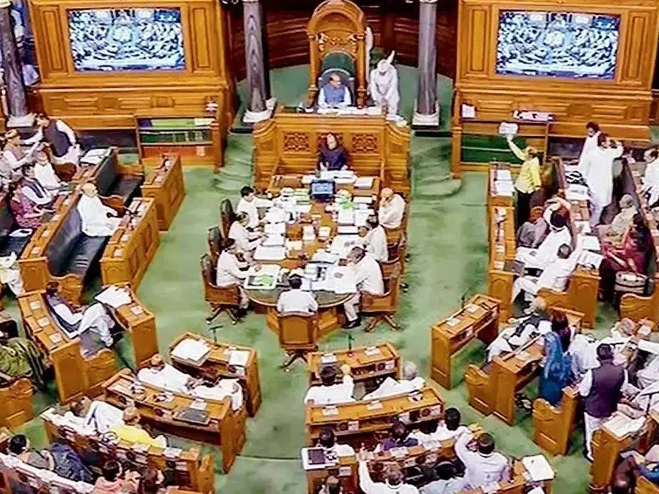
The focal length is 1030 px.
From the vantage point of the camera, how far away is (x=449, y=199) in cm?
1555

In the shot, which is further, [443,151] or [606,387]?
[443,151]

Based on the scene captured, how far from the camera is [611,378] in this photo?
9.73 metres

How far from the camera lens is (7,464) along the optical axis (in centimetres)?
947

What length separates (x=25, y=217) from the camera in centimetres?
1405

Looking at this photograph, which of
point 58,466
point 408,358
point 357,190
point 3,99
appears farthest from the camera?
point 3,99

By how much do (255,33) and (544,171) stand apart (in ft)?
16.8

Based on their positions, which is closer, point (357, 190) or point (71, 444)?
point (71, 444)

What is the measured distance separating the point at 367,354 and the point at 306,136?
16.4 ft

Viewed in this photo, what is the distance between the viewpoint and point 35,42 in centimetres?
1644

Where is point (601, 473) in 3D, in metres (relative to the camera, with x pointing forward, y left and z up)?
(9.91, -2.61, -2.18)

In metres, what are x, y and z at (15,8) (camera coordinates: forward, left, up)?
(17.65, 5.38, 4.09)

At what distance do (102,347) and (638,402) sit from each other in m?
5.98

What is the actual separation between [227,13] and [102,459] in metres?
9.33

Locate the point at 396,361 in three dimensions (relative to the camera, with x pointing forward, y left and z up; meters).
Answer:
(10.97, -0.71, -1.21)

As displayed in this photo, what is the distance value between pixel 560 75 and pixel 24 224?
27.3ft

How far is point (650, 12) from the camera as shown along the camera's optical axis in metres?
15.3

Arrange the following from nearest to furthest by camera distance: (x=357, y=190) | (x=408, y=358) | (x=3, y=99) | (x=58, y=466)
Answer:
(x=58, y=466) < (x=408, y=358) < (x=357, y=190) < (x=3, y=99)

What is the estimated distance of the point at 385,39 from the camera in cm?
1922

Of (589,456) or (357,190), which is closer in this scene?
(589,456)

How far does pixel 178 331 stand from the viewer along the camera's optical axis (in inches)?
499

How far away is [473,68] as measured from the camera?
52.9 feet

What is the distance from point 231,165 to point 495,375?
23.1 ft
